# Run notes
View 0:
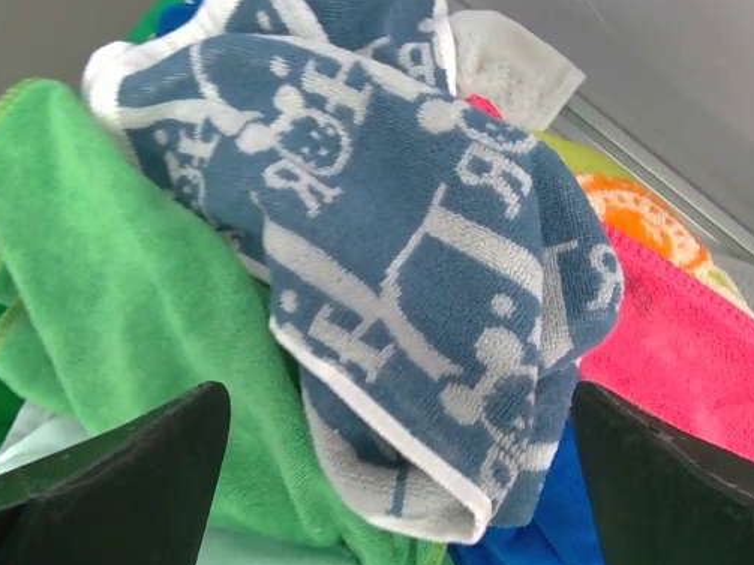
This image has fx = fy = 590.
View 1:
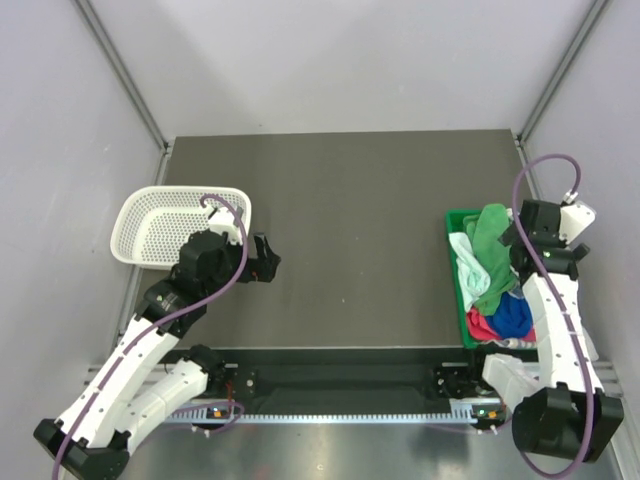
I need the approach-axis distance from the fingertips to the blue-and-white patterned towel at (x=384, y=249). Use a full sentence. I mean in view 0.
The forward offset of the blue-and-white patterned towel at (x=384, y=249) from the gripper's fingertips along the gripper's pointing direction is 4.6 centimeters.
